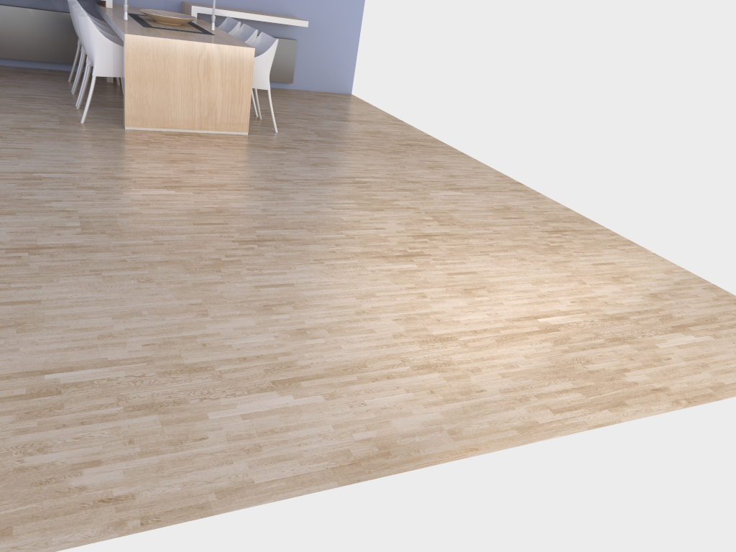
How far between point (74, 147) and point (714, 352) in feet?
13.6

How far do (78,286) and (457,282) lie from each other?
71.9 inches

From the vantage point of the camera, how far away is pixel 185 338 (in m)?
2.47

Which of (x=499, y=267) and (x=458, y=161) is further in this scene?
(x=458, y=161)

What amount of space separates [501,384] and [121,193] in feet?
8.25

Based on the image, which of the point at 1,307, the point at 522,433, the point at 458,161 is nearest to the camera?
the point at 522,433

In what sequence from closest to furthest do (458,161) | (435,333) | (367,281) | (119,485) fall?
(119,485) → (435,333) → (367,281) → (458,161)

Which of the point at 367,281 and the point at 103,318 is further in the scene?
the point at 367,281

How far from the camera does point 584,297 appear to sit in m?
3.45

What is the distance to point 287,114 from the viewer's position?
6.52m

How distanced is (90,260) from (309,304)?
1036 millimetres

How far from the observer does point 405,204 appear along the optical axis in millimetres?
4441

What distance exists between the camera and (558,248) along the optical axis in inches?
162

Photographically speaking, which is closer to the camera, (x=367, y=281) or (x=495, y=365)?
(x=495, y=365)

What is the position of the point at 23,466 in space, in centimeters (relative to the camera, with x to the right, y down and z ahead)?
(-96, 53, 177)

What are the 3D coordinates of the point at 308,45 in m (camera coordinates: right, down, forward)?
(-0.72, -2.80, 7.76)

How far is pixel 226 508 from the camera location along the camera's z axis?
175 cm

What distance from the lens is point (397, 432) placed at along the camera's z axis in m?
2.16

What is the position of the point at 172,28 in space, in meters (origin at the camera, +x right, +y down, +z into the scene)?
(-1.70, -2.14, 5.52)

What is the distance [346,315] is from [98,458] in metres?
1.27

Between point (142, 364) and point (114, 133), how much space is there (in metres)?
3.19

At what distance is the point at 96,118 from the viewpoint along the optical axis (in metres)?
5.21

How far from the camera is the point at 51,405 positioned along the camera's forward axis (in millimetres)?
2010
